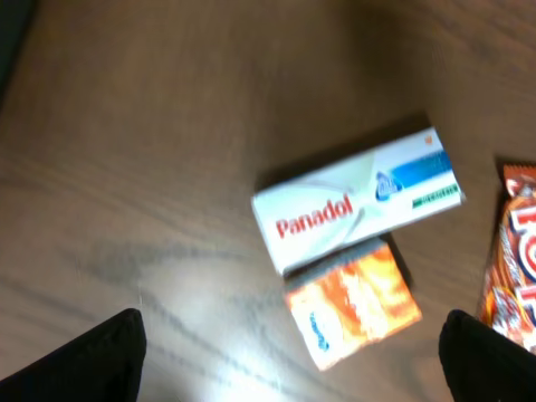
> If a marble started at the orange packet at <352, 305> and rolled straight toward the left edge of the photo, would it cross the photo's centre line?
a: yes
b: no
a: yes
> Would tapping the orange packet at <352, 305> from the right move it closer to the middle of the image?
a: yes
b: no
a: yes
